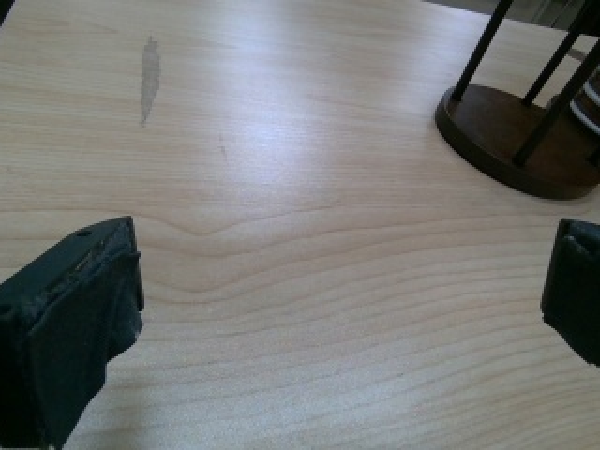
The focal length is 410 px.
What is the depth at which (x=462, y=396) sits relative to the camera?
13.1cm

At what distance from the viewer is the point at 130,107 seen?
0.192 meters

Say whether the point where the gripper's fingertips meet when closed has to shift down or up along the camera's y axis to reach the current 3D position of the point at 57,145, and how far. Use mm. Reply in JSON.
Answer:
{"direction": "up", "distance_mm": 34}

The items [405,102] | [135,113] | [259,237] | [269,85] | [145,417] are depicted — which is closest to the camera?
[145,417]

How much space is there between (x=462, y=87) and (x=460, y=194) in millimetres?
92

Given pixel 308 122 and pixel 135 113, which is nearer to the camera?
pixel 135 113

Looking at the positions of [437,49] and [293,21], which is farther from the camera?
[437,49]

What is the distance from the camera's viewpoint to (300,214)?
0.171 meters

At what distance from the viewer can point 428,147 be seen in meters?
0.236

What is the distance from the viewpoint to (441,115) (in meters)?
0.252

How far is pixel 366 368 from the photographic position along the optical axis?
130 millimetres

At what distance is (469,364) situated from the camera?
0.140 meters

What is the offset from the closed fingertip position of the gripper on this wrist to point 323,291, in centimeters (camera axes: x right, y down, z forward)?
(-0.1, 2.2, 3.5)

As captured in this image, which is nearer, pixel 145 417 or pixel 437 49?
pixel 145 417

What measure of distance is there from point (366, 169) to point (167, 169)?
0.095m

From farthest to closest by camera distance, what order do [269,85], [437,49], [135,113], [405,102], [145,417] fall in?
[437,49], [405,102], [269,85], [135,113], [145,417]

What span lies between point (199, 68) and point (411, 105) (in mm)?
136

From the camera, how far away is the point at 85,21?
23.9 centimetres

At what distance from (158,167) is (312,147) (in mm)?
77

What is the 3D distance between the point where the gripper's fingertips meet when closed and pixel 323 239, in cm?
5.3

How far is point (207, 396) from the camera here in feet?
0.368

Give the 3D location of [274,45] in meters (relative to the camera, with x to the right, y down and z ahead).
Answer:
(-0.017, -0.124, 0.280)

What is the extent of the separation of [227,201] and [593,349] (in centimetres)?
12.7

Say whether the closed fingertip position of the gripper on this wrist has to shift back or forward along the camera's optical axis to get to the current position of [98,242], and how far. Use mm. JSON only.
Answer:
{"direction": "back", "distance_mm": 39}

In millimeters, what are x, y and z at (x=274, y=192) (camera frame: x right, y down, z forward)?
(-11, -14, 177)

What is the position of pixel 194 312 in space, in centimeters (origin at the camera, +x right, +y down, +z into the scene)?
(-3.3, 2.8, 12.8)
